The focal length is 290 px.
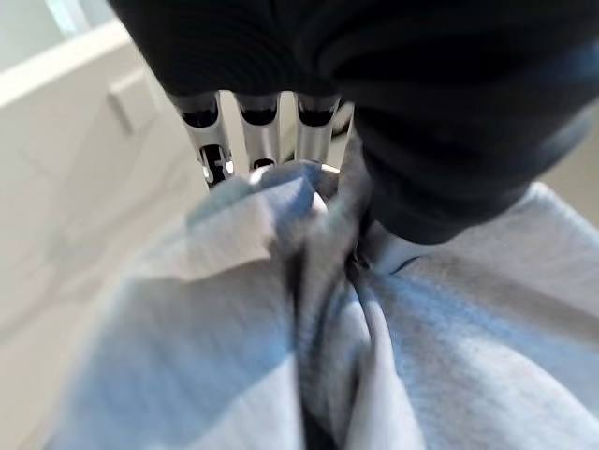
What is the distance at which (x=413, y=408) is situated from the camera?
8.3cm

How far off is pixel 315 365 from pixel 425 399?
3.4 cm

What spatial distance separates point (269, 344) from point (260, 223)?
43 millimetres

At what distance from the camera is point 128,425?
0.07 metres

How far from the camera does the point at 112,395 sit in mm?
70

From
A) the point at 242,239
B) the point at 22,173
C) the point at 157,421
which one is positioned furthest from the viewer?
the point at 22,173

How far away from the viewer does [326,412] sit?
7.9 cm

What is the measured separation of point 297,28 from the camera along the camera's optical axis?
0.05 m

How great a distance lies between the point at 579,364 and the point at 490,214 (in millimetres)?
81

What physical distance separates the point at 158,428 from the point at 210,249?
52 millimetres

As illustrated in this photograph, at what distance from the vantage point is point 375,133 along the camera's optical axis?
63 mm

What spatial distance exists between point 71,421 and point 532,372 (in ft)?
0.44

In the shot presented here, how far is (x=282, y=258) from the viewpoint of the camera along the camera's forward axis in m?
0.10

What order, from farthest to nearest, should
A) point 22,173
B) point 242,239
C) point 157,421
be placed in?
1. point 22,173
2. point 242,239
3. point 157,421

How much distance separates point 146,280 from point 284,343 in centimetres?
4.9

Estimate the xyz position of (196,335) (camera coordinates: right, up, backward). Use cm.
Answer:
(-3.0, -2.5, -8.1)

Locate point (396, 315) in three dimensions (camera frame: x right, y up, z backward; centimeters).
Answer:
(3.1, -2.5, -10.1)

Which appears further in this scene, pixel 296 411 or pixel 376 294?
pixel 376 294

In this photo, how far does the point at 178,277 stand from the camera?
0.309 feet

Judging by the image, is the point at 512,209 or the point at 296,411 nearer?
the point at 296,411

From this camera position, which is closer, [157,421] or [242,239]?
[157,421]

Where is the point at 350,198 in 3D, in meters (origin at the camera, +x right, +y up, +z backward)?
(0.016, 0.016, -0.104)

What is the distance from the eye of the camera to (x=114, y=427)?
0.224 feet
